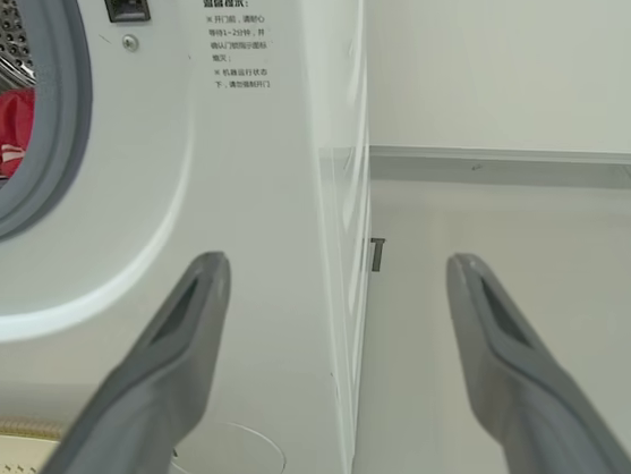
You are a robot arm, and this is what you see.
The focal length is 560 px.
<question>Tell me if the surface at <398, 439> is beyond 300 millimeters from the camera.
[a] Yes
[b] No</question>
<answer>[a] Yes</answer>
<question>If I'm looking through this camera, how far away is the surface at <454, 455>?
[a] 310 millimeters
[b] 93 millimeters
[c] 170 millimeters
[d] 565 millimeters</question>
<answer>[d] 565 millimeters</answer>
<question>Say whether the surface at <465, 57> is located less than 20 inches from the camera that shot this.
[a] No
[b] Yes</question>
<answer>[a] No</answer>
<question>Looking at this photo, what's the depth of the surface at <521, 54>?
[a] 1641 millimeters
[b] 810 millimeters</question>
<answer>[b] 810 millimeters</answer>
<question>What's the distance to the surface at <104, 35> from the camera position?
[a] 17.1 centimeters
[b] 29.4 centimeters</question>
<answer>[b] 29.4 centimeters</answer>
